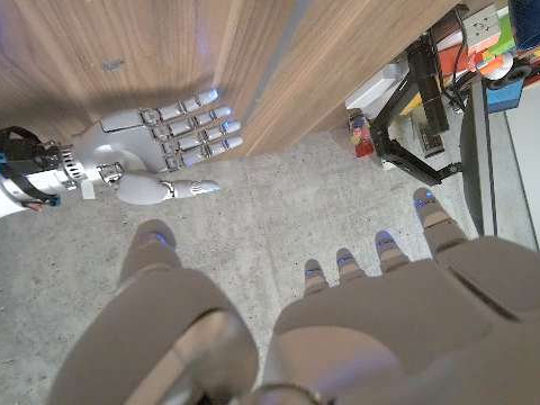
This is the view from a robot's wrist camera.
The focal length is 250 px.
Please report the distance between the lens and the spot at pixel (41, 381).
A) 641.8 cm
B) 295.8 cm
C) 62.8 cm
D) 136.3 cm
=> C) 62.8 cm
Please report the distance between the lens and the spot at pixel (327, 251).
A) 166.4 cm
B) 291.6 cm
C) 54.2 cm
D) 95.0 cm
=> D) 95.0 cm
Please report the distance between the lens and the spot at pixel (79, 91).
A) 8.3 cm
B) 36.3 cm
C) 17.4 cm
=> B) 36.3 cm
